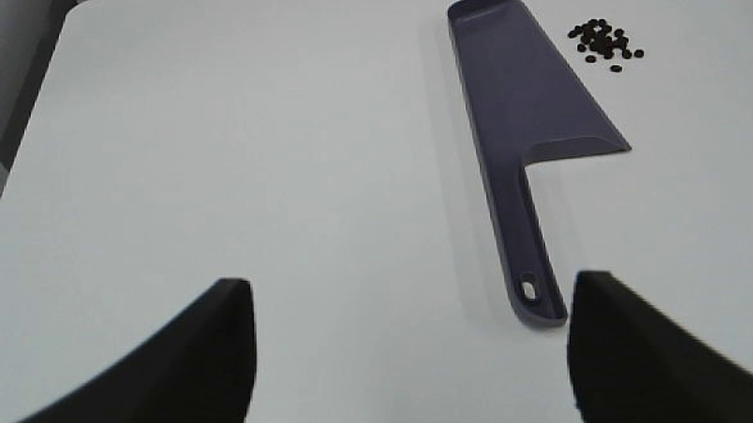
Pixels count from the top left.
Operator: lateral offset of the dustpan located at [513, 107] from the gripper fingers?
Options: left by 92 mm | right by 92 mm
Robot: right by 92 mm
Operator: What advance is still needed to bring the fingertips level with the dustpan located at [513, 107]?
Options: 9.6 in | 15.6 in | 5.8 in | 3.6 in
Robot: 15.6 in
